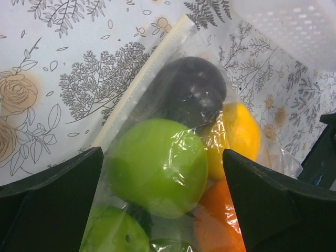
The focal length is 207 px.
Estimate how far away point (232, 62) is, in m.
0.252
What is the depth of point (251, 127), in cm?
19.2
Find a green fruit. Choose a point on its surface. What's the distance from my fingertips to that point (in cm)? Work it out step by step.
Where the fingertips would meet: pixel (161, 152), depth ~ 14.9 cm
Green fruit: pixel (158, 165), depth ~ 14.4 cm
Ahead = object depth - fingertip depth = 14.4 - 14.9 = -0.5 cm
Right of the fingertips ~ -0.3 cm
Down from the fingertips ~ 0.8 cm
Straight-line distance = sqrt(ahead**2 + right**2 + down**2) = sqrt((-0.5)**2 + (-0.3)**2 + 0.8**2) = 1.0 cm
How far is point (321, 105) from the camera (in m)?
0.374
